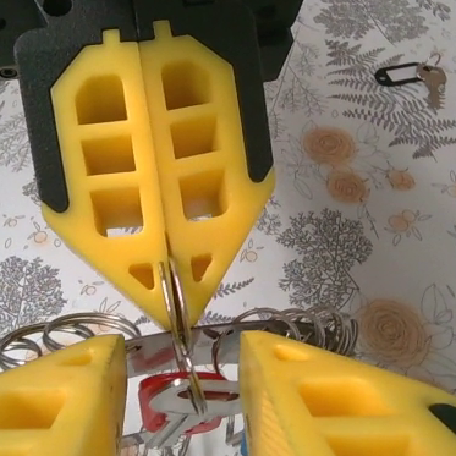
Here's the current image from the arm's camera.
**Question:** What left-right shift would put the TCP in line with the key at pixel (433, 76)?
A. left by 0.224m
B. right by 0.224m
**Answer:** B. right by 0.224m

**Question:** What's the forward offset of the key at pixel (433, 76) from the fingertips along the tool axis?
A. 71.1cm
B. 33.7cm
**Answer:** B. 33.7cm

